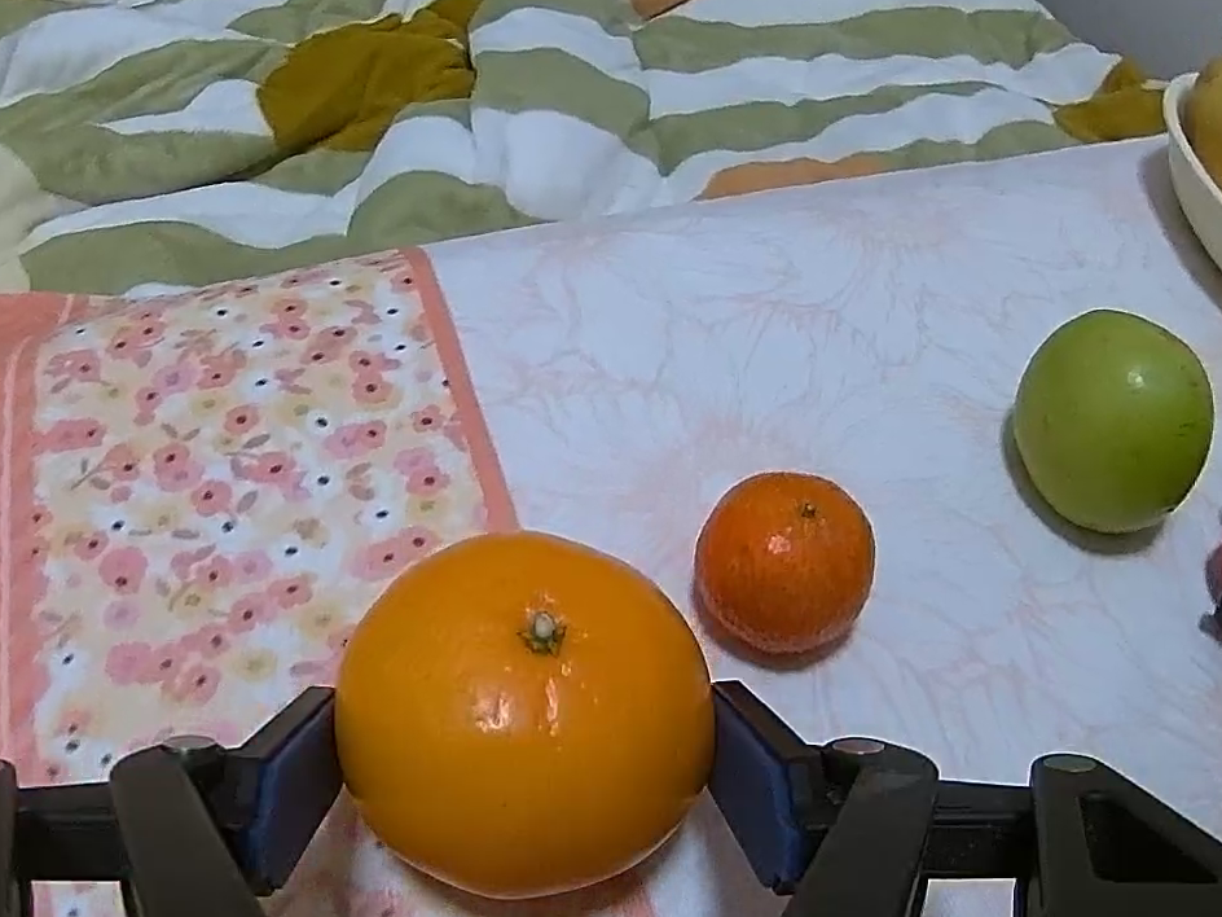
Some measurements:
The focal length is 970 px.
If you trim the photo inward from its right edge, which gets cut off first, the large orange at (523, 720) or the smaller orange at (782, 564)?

the smaller orange

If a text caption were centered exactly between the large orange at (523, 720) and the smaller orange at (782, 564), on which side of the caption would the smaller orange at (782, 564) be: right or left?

right

